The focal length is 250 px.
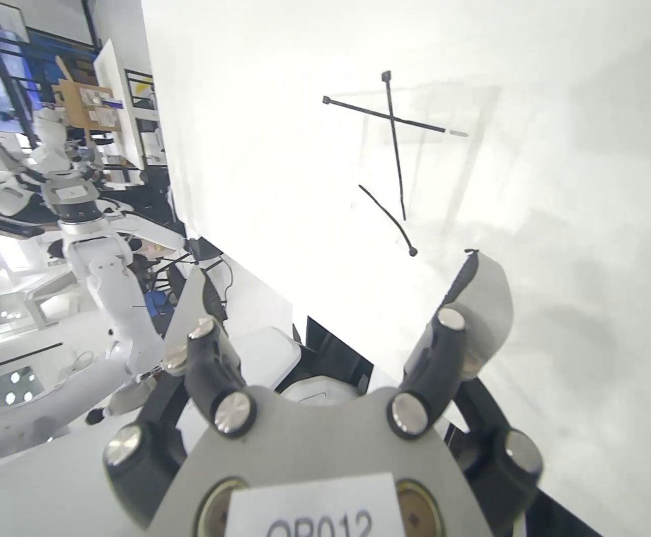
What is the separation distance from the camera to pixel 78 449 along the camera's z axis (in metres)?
0.35

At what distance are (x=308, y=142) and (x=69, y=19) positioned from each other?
587.3 centimetres

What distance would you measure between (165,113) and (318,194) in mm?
568

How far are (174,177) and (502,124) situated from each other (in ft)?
2.41

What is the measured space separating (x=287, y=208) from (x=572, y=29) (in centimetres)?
25.9

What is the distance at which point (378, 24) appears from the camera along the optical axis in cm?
17.2

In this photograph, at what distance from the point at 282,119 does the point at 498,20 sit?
208 millimetres

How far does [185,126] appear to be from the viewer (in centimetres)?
48.4

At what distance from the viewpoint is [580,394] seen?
137 mm

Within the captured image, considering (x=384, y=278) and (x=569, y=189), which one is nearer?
(x=569, y=189)

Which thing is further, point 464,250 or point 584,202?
point 464,250

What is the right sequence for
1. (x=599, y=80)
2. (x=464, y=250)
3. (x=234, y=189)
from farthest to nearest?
(x=234, y=189) → (x=464, y=250) → (x=599, y=80)

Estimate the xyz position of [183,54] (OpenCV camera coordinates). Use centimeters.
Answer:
(-26.8, -37.2, 41.3)

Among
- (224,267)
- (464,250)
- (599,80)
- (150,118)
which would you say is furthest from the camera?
(224,267)

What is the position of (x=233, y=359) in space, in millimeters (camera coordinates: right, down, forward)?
(-35, 37, 83)

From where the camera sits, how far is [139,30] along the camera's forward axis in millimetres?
2301

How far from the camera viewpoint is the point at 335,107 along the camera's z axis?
0.21 meters

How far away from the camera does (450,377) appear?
6.7 centimetres

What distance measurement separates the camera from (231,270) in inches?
93.86

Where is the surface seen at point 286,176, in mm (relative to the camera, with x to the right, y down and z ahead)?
(-53, -102, 286)

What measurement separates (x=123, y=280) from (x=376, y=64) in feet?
2.17

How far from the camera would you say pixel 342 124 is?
0.699 feet

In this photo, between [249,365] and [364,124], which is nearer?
[364,124]
